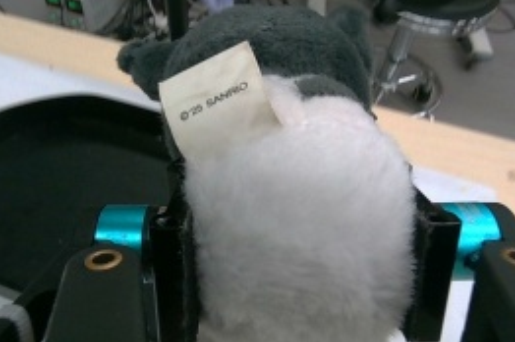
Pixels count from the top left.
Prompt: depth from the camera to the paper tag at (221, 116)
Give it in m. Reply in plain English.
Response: The distance between the lens and the paper tag at (221, 116) is 0.077 metres.

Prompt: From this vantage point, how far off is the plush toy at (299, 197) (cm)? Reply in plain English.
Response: The distance from the camera to the plush toy at (299, 197) is 7.2 centimetres.

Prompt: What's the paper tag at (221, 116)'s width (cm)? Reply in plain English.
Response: Width-wise, the paper tag at (221, 116) comes in at 1.9 centimetres.

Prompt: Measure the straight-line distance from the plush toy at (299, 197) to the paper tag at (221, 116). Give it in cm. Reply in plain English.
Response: The direct distance between the plush toy at (299, 197) and the paper tag at (221, 116) works out to 2.0 centimetres.

